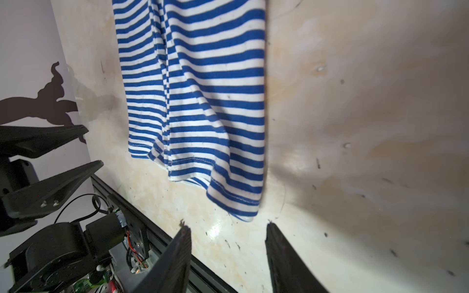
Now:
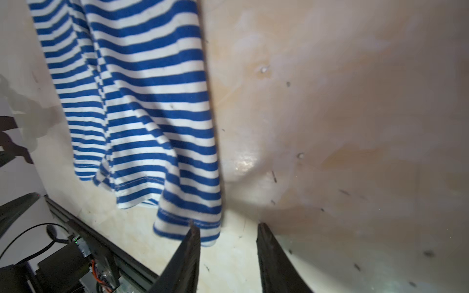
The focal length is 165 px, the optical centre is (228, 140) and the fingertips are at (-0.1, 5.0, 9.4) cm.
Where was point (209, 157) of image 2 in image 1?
[258, 142]
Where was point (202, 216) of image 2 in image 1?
[245, 193]
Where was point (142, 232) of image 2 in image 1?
[178, 209]
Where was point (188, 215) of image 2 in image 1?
[233, 191]
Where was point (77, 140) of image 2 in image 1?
[133, 123]
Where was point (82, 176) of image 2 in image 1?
[133, 154]
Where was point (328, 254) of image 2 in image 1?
[364, 238]
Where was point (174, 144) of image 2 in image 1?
[227, 129]
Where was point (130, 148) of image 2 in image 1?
[184, 131]
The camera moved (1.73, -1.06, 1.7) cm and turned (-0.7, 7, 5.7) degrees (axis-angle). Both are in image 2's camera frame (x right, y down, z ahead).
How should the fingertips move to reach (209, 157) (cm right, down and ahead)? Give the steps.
Match in image 1: (258, 142)
Lens distortion: small
Without the rotation = (258, 142) rotated by (0.7, -7, -5.7) degrees = (238, 138)
Disparity in x = 238 - 209 = 29 px
Pixels from centre = 238 - 228 = 10 px
Depth = (focal length × move right - pixels from centre × move ahead) / disparity = (165 × 1.73 - 10 × 1.7) / 29 = (285.45 - 17) / 29 = 268.45 / 29 = 9.3 cm
Right of the camera = (x - centre x) × depth / focal length = (209 - 228) × 9.3 / 165 = -1.1 cm
Down from the camera = (y - centre y) × depth / focal length = (157 - 140) × 9.3 / 165 = 1.0 cm
From the fingertips = (right, down, depth) - fingertips = (-1.1, 1.0, 9.3) - (-0.1, 5.0, 9.4) = (-1.0, -4.0, -0.1) cm
Would the fingertips close on that exact spot? no
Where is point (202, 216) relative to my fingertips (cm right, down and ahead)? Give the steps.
Match in image 1: (245, 193)
Lens distortion: small
Without the rotation = (245, 193) rotated by (0.7, -7, -5.7) degrees = (230, 189)
Disparity in x = 230 - 202 = 28 px
Pixels from centre = 230 - 228 = 2 px
Depth = (focal length × move right - pixels from centre × move ahead) / disparity = (165 × 1.73 - 2 × 1.7) / 28 = (285.45 - 3.4) / 28 = 282.05 / 28 = 10.1 cm
Right of the camera ≈ -1.6 cm
Down from the camera ≈ 4.4 cm
From the fingertips = (right, down, depth) - fingertips = (-1.6, 4.4, 10.1) - (-0.1, 5.0, 9.4) = (-1.5, -0.6, 0.7) cm
Would the fingertips close on that exact spot? maybe
